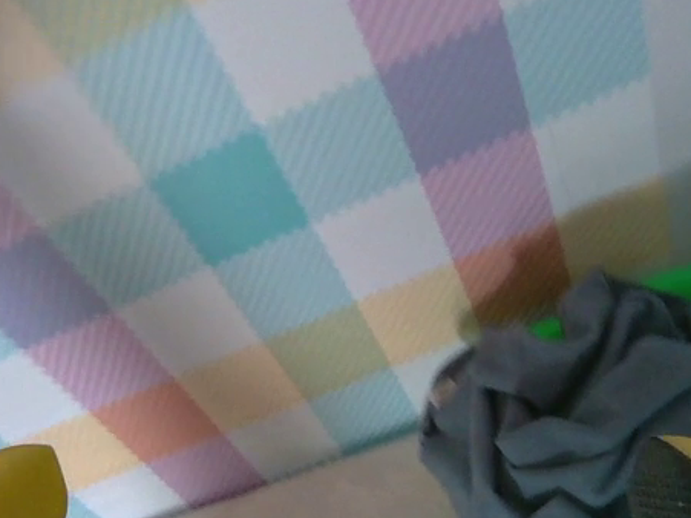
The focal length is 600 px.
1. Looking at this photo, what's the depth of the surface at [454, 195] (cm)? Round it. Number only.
46
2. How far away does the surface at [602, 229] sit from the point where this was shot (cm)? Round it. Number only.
50
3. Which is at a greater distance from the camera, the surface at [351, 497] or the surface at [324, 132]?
surface at [351, 497]
